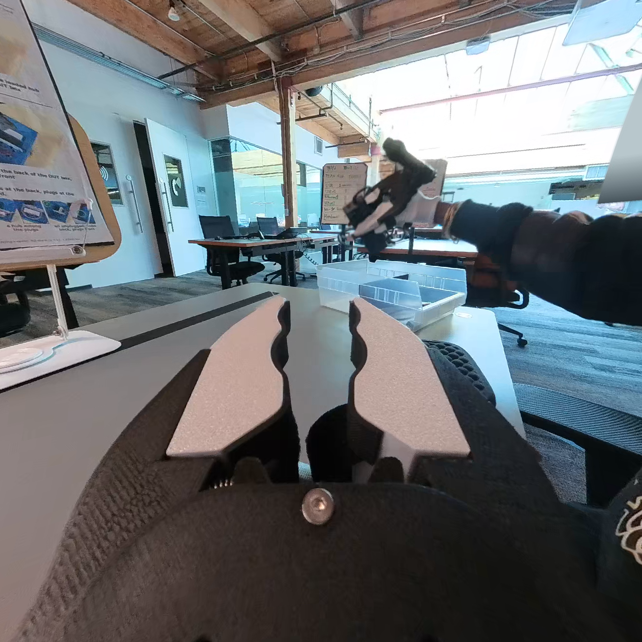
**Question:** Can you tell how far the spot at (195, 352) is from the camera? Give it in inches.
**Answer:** 17.4

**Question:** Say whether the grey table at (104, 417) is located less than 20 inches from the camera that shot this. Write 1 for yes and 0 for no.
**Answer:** 1

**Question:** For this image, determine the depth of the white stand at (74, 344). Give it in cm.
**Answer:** 45.9

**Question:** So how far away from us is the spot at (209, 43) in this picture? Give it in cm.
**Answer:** 409.5

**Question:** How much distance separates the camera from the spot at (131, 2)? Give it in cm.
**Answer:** 329.1

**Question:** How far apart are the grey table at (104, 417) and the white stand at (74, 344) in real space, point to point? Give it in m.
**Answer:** 0.258

